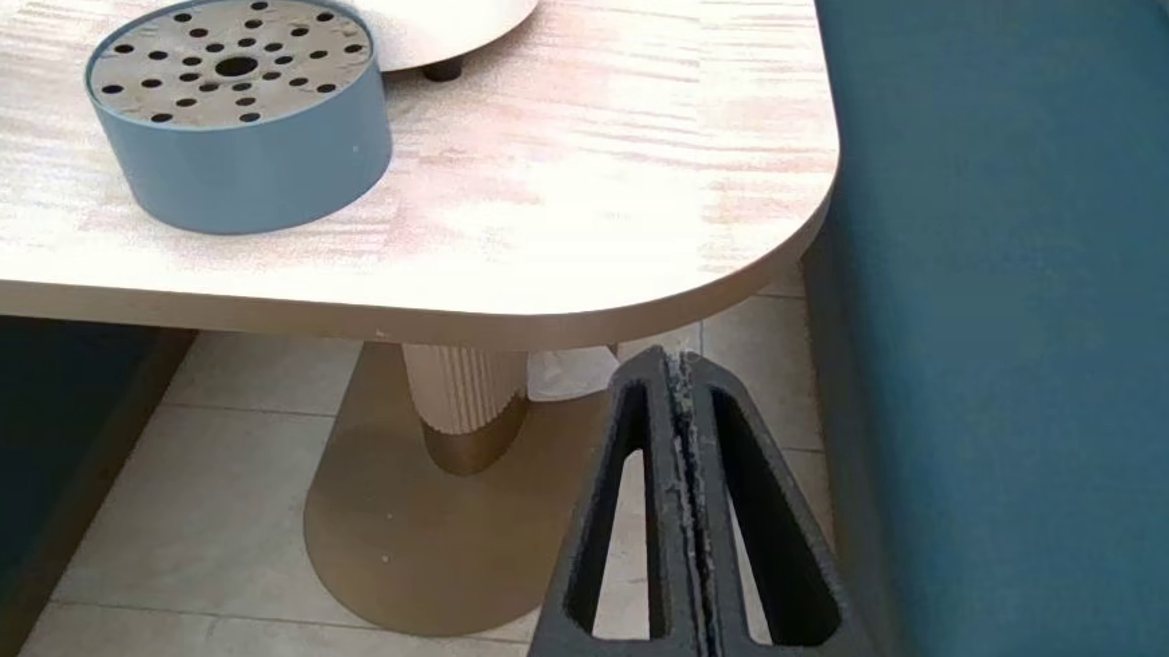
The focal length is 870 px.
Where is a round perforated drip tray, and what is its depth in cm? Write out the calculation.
Position in the image: (246, 56)
Edges: (89, 81), (369, 41)
Size in the image = √((369 − 89)² + (81 − 41)²) = 283 px
Actual size ≈ 11.7 cm
Distance = focal length × actual size ÷ size in the image = 870 × 11.7 ÷ 283 = 36.0 cm
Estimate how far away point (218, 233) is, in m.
0.362
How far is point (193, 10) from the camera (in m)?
0.390
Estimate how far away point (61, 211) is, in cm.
37.9
